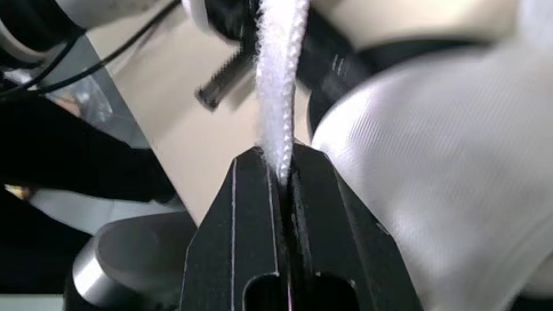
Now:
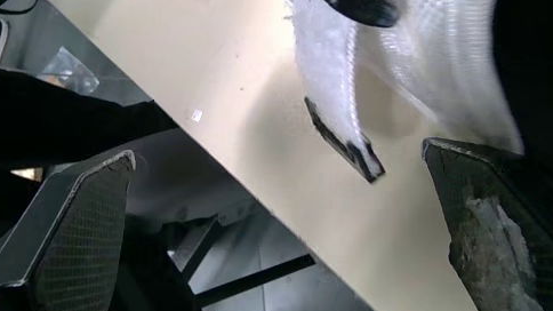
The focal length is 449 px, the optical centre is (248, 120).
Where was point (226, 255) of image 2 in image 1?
out of view
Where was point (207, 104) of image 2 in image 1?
hidden
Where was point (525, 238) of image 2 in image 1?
on the gripper
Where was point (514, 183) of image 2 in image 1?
on the gripper
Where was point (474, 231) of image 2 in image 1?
on the gripper
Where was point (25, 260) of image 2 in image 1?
on the gripper
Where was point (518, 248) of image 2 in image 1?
on the gripper
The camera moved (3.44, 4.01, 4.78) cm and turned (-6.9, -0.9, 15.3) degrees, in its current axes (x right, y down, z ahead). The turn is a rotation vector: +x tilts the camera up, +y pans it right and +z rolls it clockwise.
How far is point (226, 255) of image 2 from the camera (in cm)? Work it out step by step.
In image 1: out of view, so can't triangulate
Depth by eye ≈ 94.7 cm
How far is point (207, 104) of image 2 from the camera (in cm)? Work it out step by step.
In image 1: hidden, so can't triangulate
Depth by eye ≈ 20.0 cm
